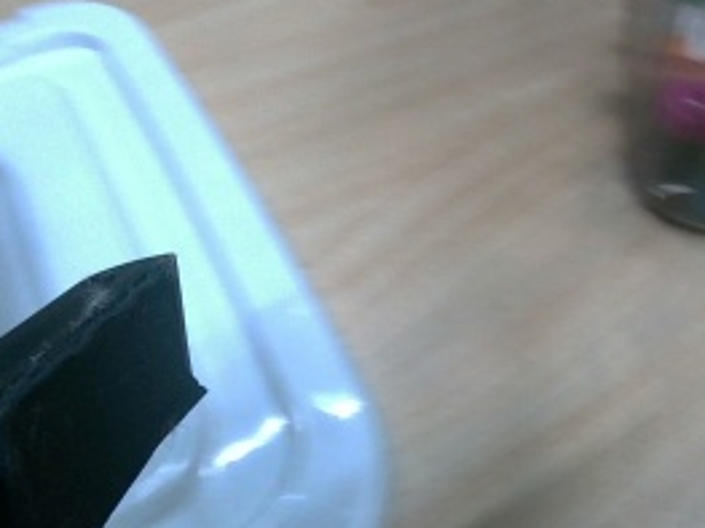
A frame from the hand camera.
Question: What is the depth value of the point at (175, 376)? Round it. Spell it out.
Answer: eight centimetres

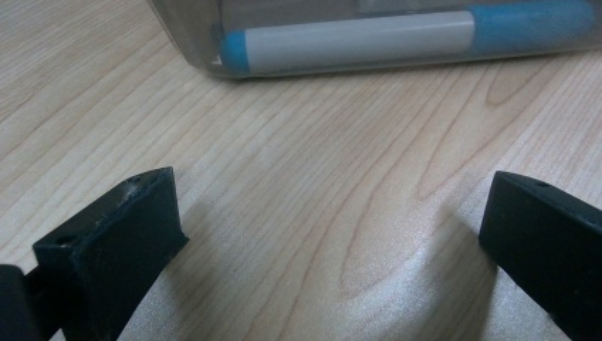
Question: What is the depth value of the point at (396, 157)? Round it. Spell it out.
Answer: eleven centimetres

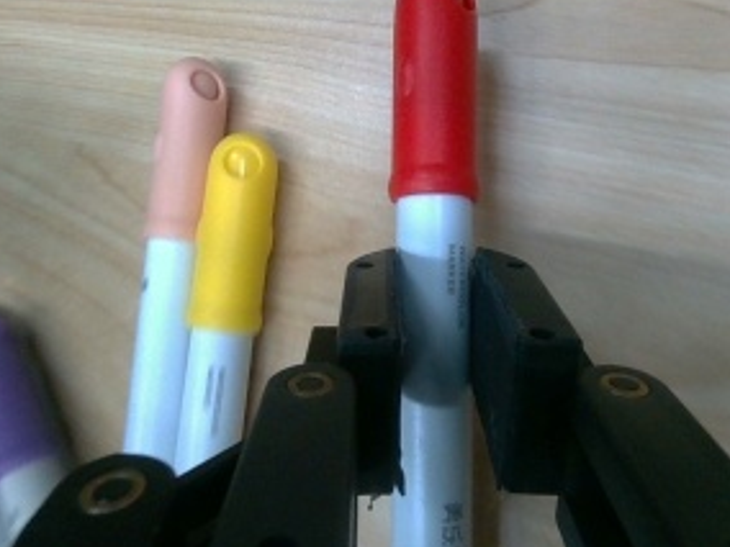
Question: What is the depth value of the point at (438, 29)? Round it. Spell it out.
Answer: nine centimetres

